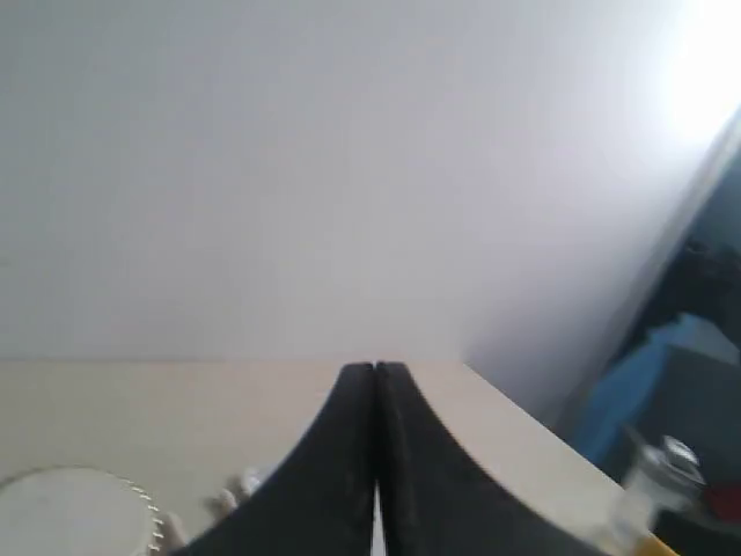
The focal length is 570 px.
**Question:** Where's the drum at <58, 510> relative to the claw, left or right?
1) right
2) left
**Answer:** 2

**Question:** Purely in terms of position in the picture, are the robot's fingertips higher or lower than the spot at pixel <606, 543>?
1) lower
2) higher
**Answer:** 2

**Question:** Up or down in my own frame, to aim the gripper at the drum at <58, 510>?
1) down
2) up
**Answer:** 1

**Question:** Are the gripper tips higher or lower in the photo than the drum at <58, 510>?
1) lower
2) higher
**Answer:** 2

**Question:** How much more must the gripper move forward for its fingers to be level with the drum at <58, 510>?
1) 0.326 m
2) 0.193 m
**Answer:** 2

